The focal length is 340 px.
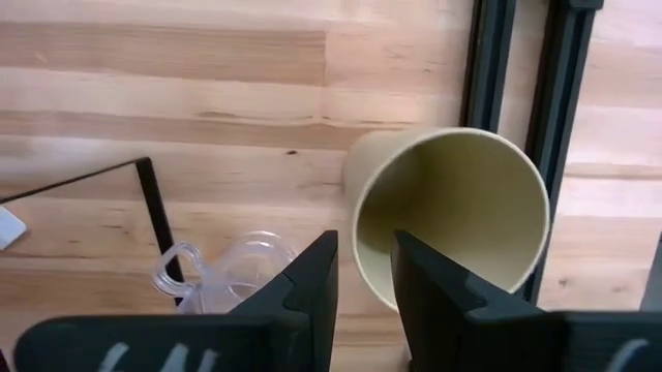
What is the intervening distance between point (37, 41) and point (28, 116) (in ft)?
0.163

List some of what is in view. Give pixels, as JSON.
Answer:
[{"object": "cream cup", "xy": [449, 211]}]

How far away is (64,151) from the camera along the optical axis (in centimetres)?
23.2

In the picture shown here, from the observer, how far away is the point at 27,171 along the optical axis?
233 mm

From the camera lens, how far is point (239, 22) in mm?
223

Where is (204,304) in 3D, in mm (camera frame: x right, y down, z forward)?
(-105, 93, 263)

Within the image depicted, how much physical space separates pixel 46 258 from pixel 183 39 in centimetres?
19.3

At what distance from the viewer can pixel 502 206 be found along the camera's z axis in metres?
0.151

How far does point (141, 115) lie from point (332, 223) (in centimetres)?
15.7

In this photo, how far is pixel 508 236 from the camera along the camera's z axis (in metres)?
0.146

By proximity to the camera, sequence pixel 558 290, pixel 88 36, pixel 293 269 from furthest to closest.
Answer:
pixel 558 290 > pixel 88 36 > pixel 293 269

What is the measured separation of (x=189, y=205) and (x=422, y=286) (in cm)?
21.4

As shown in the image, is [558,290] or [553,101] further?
[558,290]

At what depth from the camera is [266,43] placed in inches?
8.96

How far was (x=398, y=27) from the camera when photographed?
232 millimetres

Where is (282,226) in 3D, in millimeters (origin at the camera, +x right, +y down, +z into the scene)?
(-42, 31, 257)

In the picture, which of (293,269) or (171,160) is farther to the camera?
(171,160)

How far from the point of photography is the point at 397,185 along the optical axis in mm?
251
